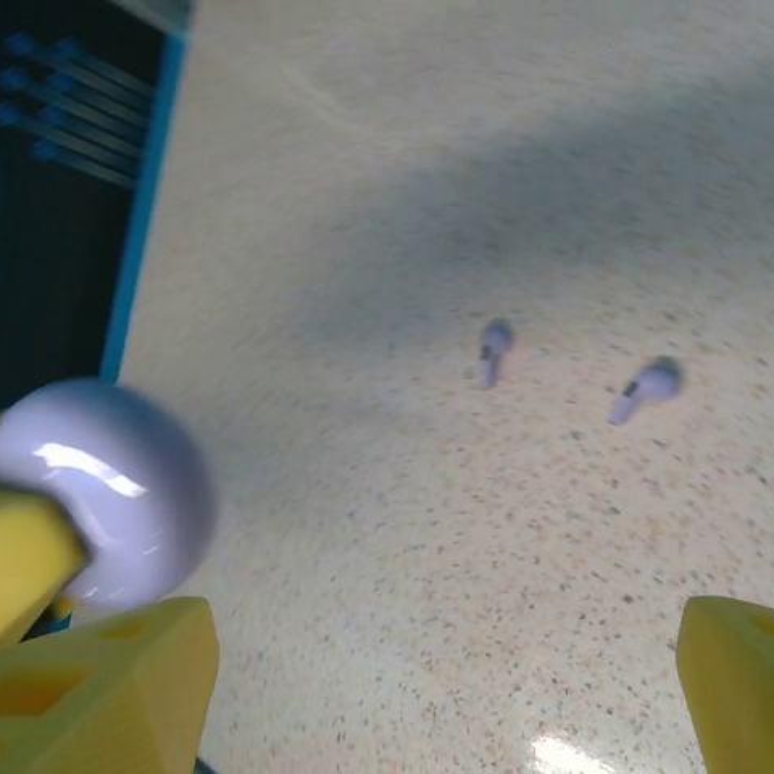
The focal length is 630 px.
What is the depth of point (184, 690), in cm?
8.4
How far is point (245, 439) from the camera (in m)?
0.47
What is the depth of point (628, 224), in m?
0.29
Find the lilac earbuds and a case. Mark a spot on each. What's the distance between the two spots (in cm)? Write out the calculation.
Lilac earbuds: at (491, 352), depth ≈ 31.9 cm
Case: at (105, 489), depth ≈ 11.6 cm
Gap in the image plane ≈ 9.7 cm
Depth gap = 31.9 − 11.6 = 20.3 cm
Distance = √(gap in the image plane² + depth gap²) = √(9.7² + 20.3²) = 22.5 cm
